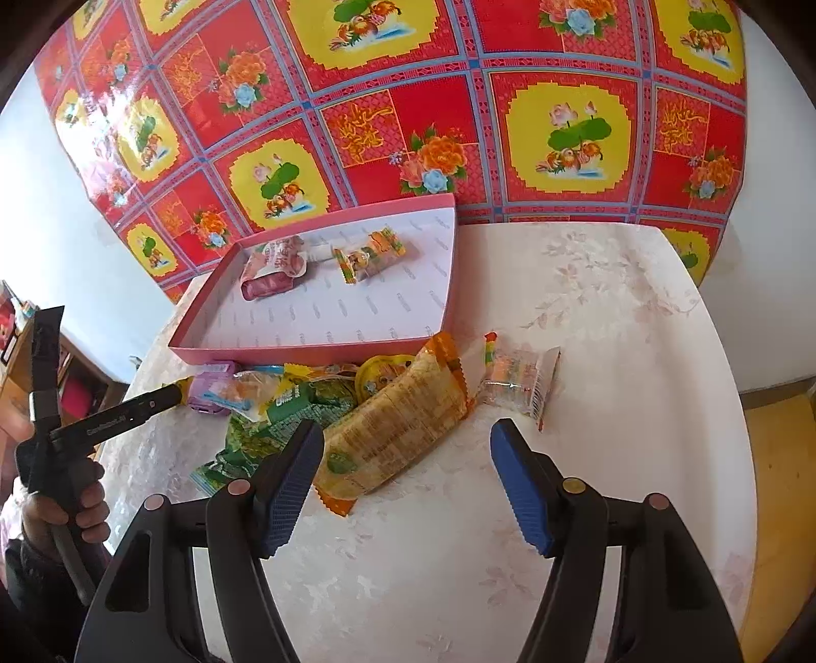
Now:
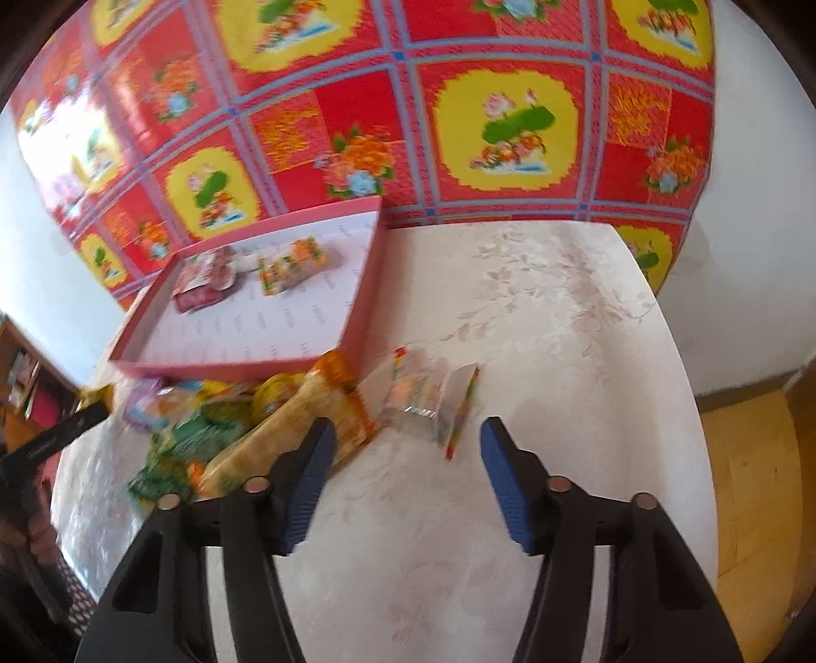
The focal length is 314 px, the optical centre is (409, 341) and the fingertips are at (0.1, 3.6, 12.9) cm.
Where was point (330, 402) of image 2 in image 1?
[440, 379]
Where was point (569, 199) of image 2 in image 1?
[621, 202]
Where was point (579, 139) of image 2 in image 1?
[632, 149]
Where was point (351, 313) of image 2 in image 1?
[448, 299]
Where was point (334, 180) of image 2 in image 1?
[408, 177]
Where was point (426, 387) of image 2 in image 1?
[521, 367]
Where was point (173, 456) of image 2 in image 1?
[264, 437]
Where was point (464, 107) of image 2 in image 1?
[532, 115]
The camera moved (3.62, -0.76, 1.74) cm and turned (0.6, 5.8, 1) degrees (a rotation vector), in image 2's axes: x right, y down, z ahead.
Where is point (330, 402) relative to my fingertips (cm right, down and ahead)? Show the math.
Same point in image 1: (440, 379)
Lens distortion: small
Corrected for the turn = (440, 379) rotated by (-0.6, -5.8, -1) degrees = (409, 382)
Disparity in x = 409 − 330 = 79 px
Pixels from centre = 409 − 409 = 0 px
Depth = (focal length × move right − pixels from centre × move ahead) / disparity = (314 × 3.62 − 0 × 1.74) / 79 = (1136.68 − 0) / 79 = 1136.68 / 79 = 14.4 cm
Right of the camera = (x − centre x) × depth / focal length = (330 − 409) × 14.4 / 314 = -3.6 cm
Down from the camera = (y − centre y) × depth / focal length = (402 − 341) × 14.4 / 314 = 2.8 cm
From the fingertips = (right, down, depth) − fingertips = (-3.6, 2.8, 14.4) − (0.1, 3.6, 12.9) = (-3.7, -0.8, 1.5) cm
If I closed now, would that point be between the fingertips? no
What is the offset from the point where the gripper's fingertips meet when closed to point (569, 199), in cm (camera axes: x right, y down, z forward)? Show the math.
Same point in image 1: (621, 202)
Lens distortion: too large to triangulate
Depth by eye ≈ 23.5 cm
Right of the camera ≈ 14.5 cm
Down from the camera ≈ -12.9 cm
From the fingertips = (right, down, depth) − fingertips = (14.5, -12.9, 23.5) − (0.1, 3.6, 12.9) = (14.4, -16.5, 10.6) cm
If I closed now, would that point be between the fingertips? no
